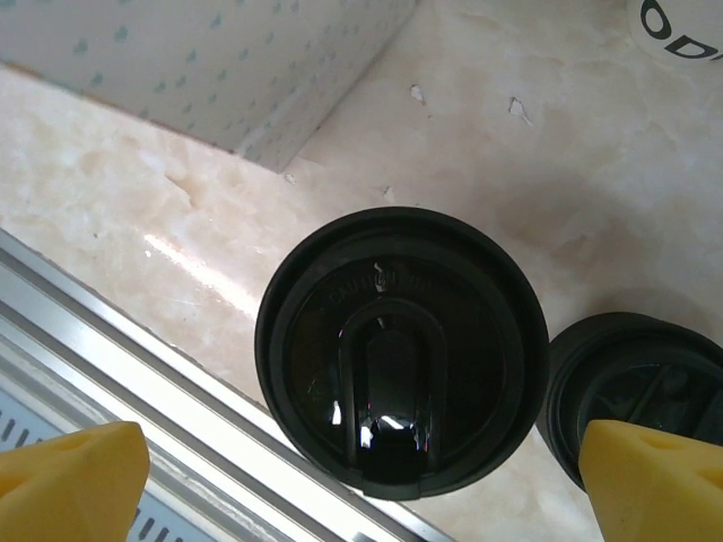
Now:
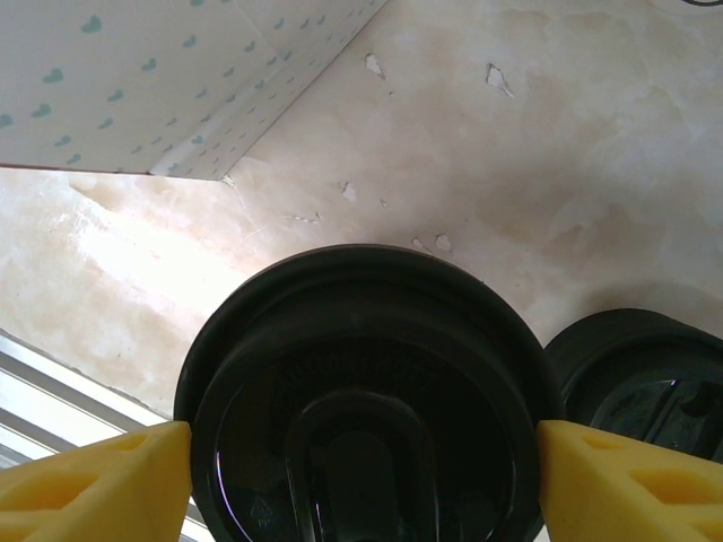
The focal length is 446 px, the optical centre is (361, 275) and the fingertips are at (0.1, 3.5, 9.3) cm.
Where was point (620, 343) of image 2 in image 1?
[615, 333]
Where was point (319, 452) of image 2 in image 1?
[362, 344]
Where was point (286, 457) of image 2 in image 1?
[338, 349]
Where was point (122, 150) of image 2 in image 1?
[219, 125]
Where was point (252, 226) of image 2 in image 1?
[306, 217]
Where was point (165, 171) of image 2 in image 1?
[243, 151]
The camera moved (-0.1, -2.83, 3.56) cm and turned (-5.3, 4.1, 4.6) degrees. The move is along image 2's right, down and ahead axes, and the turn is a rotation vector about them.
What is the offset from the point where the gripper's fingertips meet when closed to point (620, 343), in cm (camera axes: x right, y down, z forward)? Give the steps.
Same point in image 1: (615, 333)
Lens distortion: small
Corrected for the turn = (615, 333) rotated by (5.3, -4.1, -4.6) degrees = (575, 272)
Shift in y = 272 - 343 = -71 px
Pixels from centre = 272 - 275 = -3 px
Depth = (focal length · move down - pixels from centre · move ahead) / shift = (446 · (-2.83) - (-3) · 3.56) / (-71) = (-1262.18 - (-10.68)) / (-71) = -1251.5 / (-71) = 17.6 cm
Right of the camera = (x - centre x) · depth / focal length = (620 - 361) · 17.6 / 446 = 10.2 cm
Down from the camera = (y - centre y) · depth / focal length = (343 - 275) · 17.6 / 446 = 2.7 cm
From the fingertips = (right, down, depth) - fingertips = (10.2, 2.7, 17.6) - (0.1, 3.5, 9.3) = (10.1, -0.8, 8.3) cm
Between the fingers? no
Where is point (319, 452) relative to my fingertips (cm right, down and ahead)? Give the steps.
Same point in image 1: (362, 344)
Lens distortion: small
Corrected for the turn = (362, 344) rotated by (5.3, -4.1, -4.6) degrees = (334, 303)
Shift in y = 303 - 452 = -149 px
Pixels from centre = 303 - 275 = 28 px
Depth = (focal length · move down - pixels from centre · move ahead) / shift = (446 · (-2.83) - 28 · 3.56) / (-149) = (-1262.18 - 99.68) / (-149) = -1361.86 / (-149) = 9.1 cm
Right of the camera = (x - centre x) · depth / focal length = (319 - 361) · 9.1 / 446 = -0.9 cm
Down from the camera = (y - centre y) · depth / focal length = (452 - 275) · 9.1 / 446 = 3.6 cm
From the fingertips = (right, down, depth) - fingertips = (-0.9, 3.6, 9.1) - (0.1, 3.5, 9.3) = (-1.0, 0.1, -0.2) cm
Between the fingers? yes
